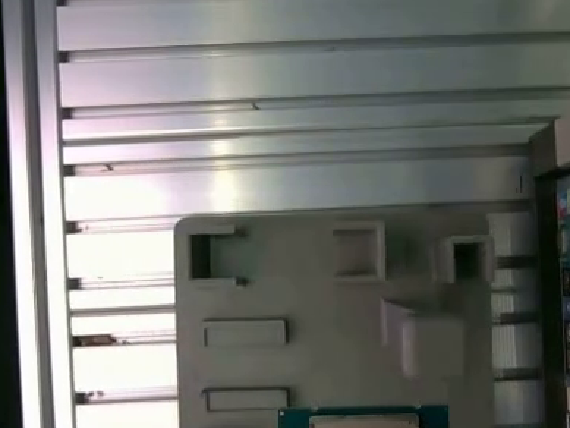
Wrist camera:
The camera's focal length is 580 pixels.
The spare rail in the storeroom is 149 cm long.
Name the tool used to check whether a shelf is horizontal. A spirit level
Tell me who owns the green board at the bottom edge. Can't tell from the photo
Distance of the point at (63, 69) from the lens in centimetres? Around 42.4 cm.
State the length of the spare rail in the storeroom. 149 cm
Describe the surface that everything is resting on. It is a shiny, silvery metal surface with long parallel grooves.
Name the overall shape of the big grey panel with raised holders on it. Rectangular with rounded corners
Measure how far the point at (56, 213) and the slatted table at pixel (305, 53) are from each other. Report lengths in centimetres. That's roughly 20.5 cm.
